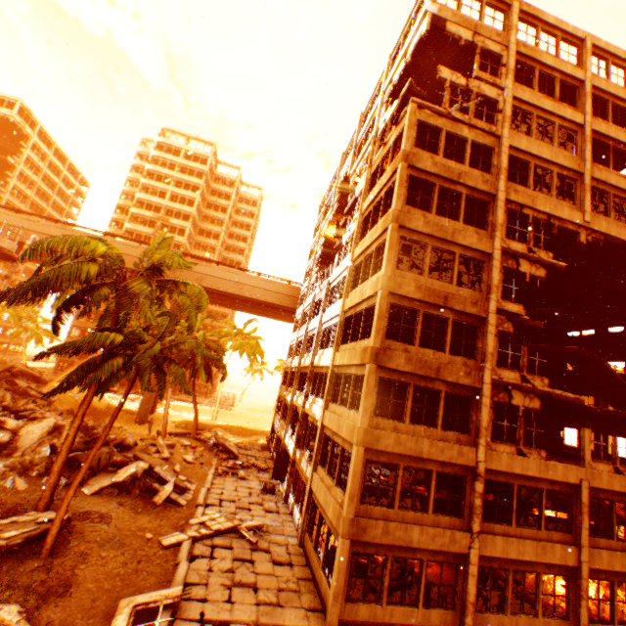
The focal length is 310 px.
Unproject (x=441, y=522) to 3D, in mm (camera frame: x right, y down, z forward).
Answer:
(4771, 7782, 11609)

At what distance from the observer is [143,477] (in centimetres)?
1714

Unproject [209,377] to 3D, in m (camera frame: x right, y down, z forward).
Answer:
(-10.80, 6.70, 32.75)

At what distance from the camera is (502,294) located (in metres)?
19.3

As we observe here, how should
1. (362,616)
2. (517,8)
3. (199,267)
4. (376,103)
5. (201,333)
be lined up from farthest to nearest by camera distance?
(199,267) → (201,333) → (376,103) → (517,8) → (362,616)

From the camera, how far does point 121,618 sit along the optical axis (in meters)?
8.81

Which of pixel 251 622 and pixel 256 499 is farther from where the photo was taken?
pixel 256 499

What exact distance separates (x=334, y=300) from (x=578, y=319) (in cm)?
2439

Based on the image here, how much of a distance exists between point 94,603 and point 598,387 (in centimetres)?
2696

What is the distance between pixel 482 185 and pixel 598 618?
18518 mm

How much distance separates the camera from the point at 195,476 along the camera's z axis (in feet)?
68.2

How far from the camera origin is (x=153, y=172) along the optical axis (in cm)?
5719

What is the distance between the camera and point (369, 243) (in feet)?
51.1

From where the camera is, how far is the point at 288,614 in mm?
10359

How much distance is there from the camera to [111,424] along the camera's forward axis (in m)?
11.9

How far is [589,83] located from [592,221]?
848 centimetres

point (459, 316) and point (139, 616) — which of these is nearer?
point (139, 616)

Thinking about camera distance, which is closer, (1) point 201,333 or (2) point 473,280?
(2) point 473,280

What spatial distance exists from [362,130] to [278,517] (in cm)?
2714

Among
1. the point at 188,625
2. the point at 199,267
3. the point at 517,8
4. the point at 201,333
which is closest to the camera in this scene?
the point at 188,625

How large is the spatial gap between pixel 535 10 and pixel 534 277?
52.2 feet

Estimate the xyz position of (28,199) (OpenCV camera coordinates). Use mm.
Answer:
(-52937, -21229, 58312)

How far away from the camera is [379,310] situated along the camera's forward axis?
489 inches
